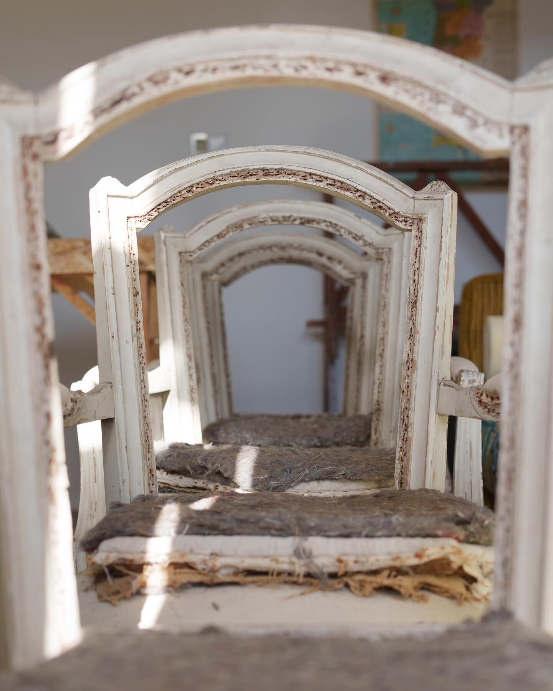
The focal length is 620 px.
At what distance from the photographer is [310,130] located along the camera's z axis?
4340 millimetres

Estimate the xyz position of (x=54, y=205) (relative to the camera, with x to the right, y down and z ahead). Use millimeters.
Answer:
(-1582, -995, 4426)

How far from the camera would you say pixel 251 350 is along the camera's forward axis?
4.62 meters

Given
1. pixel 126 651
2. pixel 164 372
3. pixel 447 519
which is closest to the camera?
pixel 126 651

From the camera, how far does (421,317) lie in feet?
4.87

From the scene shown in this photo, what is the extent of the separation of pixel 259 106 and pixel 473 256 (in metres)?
1.84

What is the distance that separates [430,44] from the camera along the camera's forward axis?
4.24 metres

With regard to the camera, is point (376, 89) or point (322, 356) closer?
point (376, 89)

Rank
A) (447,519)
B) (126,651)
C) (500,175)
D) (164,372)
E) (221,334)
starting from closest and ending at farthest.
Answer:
1. (126,651)
2. (447,519)
3. (164,372)
4. (221,334)
5. (500,175)

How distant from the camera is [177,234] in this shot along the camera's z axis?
2.23 metres

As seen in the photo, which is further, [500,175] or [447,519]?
[500,175]

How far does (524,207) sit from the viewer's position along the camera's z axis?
83 centimetres

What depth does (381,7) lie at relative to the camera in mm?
4219

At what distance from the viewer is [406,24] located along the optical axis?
4.23m

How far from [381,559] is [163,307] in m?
1.31

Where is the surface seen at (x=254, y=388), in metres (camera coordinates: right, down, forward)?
(-0.17, 0.32, 4.65)

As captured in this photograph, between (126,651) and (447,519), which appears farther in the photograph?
(447,519)

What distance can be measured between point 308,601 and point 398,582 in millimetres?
169

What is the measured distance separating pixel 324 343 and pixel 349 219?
2399 millimetres

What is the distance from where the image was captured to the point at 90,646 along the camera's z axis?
83cm

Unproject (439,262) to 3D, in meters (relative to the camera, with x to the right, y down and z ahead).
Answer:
(0.39, -0.20, 1.48)

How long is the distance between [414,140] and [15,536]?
159 inches

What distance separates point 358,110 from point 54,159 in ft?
12.6
